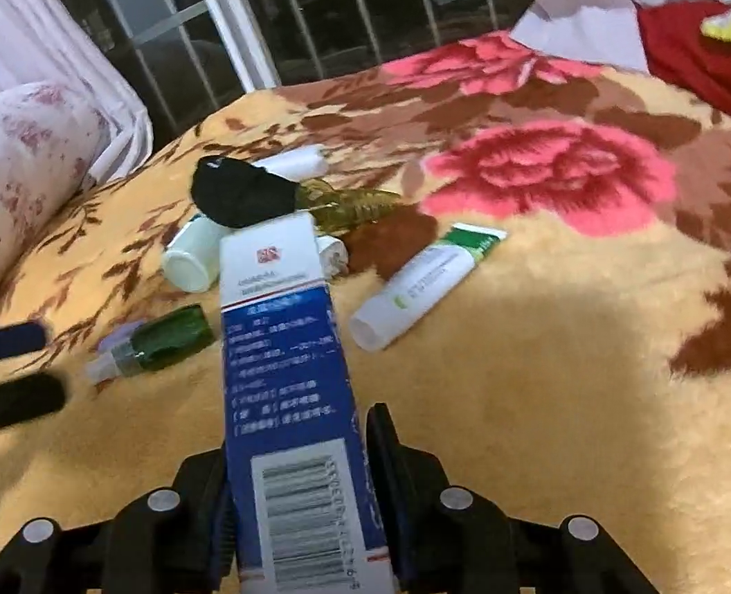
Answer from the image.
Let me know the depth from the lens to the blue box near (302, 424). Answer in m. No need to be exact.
0.09 metres.
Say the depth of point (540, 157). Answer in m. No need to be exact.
0.30 metres.
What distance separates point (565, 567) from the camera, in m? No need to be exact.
0.06 metres.
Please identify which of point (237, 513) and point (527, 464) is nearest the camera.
Point (237, 513).
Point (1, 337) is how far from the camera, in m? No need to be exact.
0.17 metres.
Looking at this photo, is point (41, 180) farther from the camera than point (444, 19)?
Nope.
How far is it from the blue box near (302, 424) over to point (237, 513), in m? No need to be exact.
0.02 metres.
